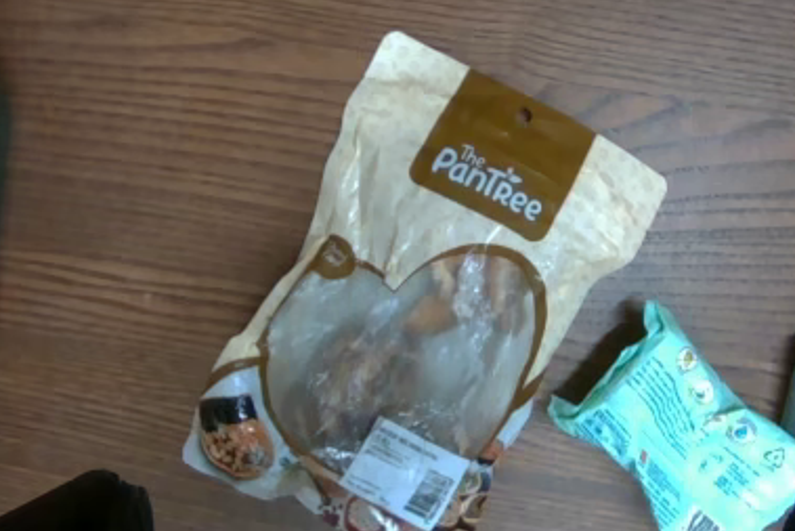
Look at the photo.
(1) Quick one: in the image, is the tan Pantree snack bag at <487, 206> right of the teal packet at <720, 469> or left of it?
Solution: left
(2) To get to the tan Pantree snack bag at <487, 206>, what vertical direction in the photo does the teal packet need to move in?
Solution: up
